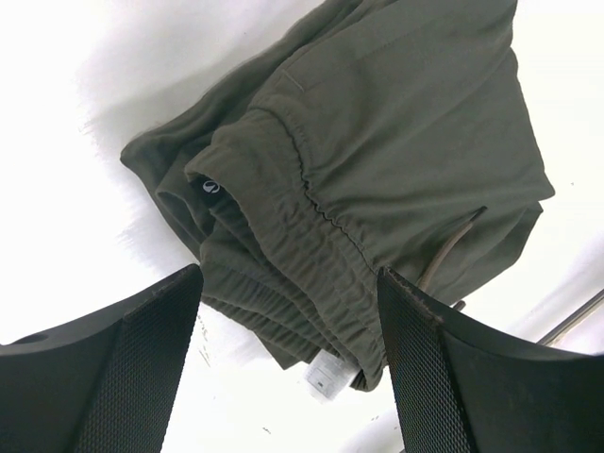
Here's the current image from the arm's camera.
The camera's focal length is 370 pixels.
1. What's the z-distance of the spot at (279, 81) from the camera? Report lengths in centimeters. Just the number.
18.4
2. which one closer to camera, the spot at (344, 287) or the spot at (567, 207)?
spot at (344, 287)
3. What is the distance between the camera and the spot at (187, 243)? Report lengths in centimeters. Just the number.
22.2
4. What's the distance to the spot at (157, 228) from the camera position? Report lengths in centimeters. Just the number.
21.7
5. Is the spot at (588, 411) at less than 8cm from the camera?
Yep
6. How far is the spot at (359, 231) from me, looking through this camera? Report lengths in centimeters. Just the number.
22.1
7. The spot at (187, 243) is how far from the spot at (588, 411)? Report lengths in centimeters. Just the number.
20.6
